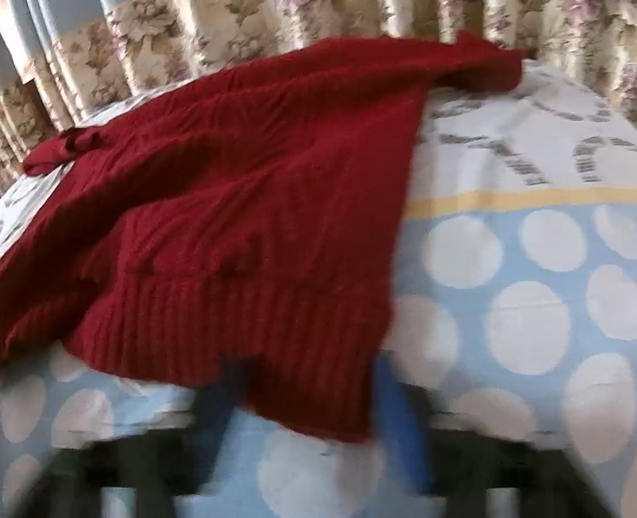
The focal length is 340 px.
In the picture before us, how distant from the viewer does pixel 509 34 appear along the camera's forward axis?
0.482 meters

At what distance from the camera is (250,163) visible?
22.4 centimetres

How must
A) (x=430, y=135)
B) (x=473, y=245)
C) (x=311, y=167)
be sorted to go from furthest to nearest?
(x=430, y=135) → (x=311, y=167) → (x=473, y=245)

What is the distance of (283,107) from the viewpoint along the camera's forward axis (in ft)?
0.850

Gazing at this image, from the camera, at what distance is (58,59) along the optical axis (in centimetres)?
59.6

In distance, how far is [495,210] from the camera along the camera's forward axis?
186mm

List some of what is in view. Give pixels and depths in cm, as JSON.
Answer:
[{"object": "sheet", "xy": [554, 293], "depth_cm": 14.0}, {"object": "sweater", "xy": [221, 217], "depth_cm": 16.5}]

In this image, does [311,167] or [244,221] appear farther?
[311,167]

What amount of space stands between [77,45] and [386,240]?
100.8cm

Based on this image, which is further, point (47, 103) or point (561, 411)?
point (47, 103)

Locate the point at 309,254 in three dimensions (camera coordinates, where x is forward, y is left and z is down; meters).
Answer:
(0.155, 0.004, -0.002)

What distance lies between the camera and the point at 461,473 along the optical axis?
0.060 m

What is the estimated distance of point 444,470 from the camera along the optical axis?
0.210ft

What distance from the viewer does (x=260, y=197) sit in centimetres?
17.6

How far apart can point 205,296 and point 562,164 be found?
0.273 metres

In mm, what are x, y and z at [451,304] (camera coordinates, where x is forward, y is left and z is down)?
(148, -62, 21)

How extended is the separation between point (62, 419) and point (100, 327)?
62 millimetres

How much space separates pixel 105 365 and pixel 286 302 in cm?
10.2
